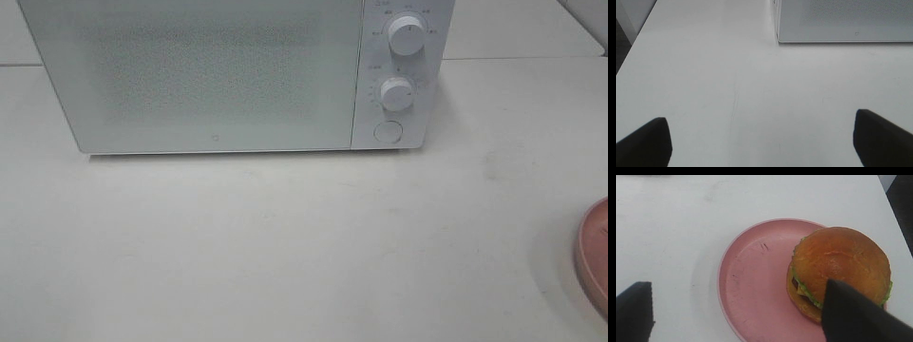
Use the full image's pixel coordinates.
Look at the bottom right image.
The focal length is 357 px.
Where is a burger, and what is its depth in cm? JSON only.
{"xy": [839, 257], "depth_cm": 27.8}
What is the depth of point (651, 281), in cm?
37.0
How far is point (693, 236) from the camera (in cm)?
40.9
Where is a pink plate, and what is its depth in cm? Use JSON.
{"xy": [753, 322], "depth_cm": 33.9}
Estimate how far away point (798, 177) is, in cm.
48.1
